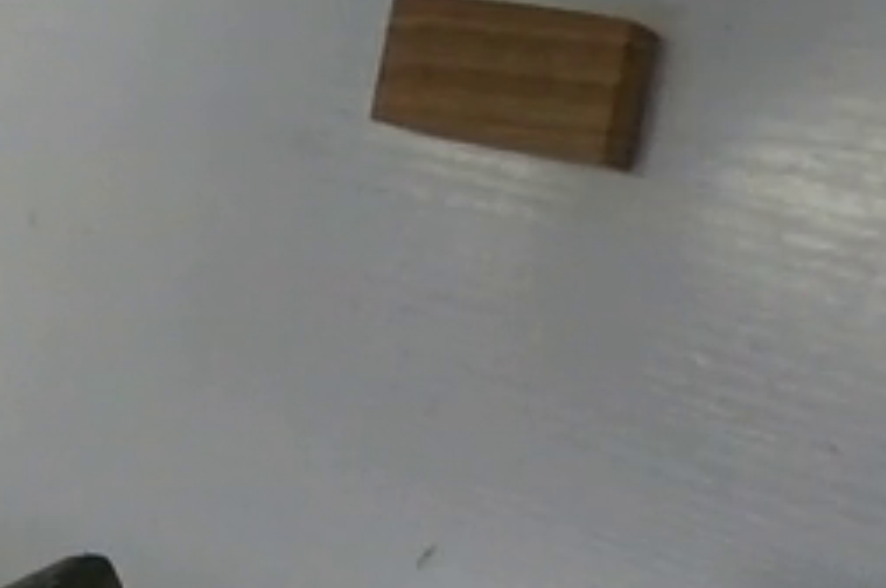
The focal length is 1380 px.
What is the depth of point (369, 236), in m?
0.327
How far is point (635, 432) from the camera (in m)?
0.300
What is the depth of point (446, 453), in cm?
32.1
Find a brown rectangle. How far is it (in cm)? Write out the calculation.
Position in the image: (478, 71)
Edges: (501, 149), (529, 5)
Apparent size = sqrt((529 - 501)^2 + (149 - 5)^2) = 147 px
True size ≈ 3.1 cm
Distance = focal length * true size / apparent size = 1380 * 3.1 / 147 = 29.1 cm
